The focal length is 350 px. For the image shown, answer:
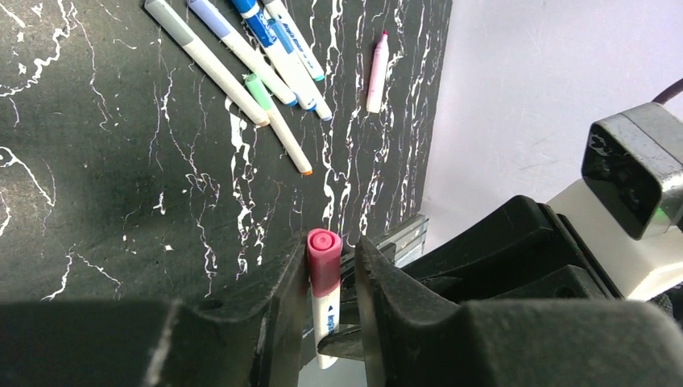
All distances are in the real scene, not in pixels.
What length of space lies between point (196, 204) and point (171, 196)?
2.4 centimetres

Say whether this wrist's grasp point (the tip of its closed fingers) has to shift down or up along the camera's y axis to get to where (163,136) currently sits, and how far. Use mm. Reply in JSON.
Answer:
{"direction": "up", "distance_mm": 59}

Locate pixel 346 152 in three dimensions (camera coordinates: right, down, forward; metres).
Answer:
(0.015, -0.056, 0.443)

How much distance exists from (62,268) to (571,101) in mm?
750

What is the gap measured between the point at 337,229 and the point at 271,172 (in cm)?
16.4

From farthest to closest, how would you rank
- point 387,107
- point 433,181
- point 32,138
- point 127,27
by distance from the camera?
point 433,181, point 387,107, point 127,27, point 32,138

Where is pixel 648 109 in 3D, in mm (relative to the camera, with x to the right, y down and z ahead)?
(124, -35, 136)

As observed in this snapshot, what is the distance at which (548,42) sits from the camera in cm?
62.3

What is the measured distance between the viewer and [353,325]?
189mm

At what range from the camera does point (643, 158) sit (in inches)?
4.98

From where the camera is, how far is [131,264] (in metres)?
0.23

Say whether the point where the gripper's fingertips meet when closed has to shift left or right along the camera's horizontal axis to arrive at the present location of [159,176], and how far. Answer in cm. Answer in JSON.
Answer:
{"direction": "left", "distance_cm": 11.7}

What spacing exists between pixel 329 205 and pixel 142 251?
0.23 metres

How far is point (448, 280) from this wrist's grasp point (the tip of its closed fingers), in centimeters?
6.8

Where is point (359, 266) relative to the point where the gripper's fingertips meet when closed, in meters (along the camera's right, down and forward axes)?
(0.010, 0.005, -0.031)

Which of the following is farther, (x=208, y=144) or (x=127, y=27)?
(x=208, y=144)

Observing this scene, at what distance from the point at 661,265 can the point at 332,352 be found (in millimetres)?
144

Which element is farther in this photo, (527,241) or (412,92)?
(412,92)

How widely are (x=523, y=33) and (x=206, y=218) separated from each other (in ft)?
2.17

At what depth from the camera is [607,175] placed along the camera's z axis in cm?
14.9

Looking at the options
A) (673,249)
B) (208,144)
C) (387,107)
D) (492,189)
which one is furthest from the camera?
(492,189)

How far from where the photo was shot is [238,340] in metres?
0.05

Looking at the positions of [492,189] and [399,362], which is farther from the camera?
[492,189]

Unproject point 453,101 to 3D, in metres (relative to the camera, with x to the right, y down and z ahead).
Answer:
(0.247, -0.198, 0.725)

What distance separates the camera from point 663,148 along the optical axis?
0.413ft

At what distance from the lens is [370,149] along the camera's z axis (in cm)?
49.9

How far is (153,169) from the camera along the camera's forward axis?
0.23 meters
